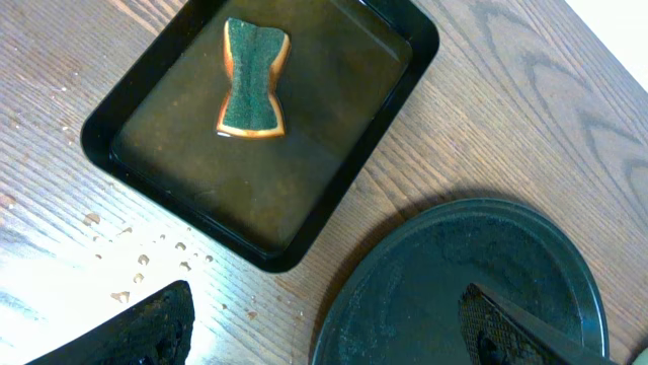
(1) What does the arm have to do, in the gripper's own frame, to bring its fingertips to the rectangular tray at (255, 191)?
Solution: 6.3 centimeters left, 6.4 centimeters down and 19.0 centimeters forward
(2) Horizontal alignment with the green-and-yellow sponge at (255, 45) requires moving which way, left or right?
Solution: Left
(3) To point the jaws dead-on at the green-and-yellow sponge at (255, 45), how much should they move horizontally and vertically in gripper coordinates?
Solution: 5.8 centimeters left and 5.5 centimeters up
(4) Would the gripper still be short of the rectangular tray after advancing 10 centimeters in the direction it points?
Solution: Yes
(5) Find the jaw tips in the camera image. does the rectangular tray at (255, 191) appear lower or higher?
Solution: Higher
